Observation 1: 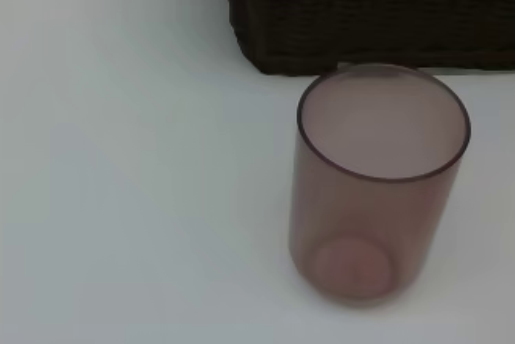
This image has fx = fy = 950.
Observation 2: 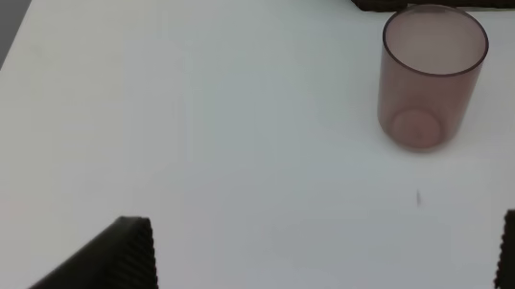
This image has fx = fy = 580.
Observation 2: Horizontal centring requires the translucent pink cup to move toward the left.
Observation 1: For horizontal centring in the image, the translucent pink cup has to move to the left.
